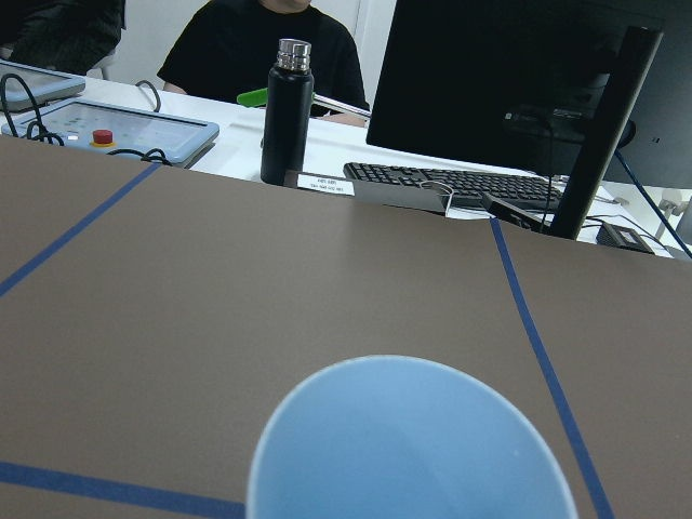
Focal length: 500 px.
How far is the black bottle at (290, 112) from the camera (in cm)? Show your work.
Physical size ≈ 6.8 cm
Edge pixels: (266, 110), (309, 115)
Apparent size = √((309 − 266)² + (115 − 110)²) = 43 px
Distance from the camera = focal length × physical size / apparent size = 500 × 6.8 / 43 = 79.1 cm
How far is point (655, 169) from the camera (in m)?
0.704
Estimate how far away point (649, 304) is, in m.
0.490
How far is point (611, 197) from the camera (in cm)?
101.8
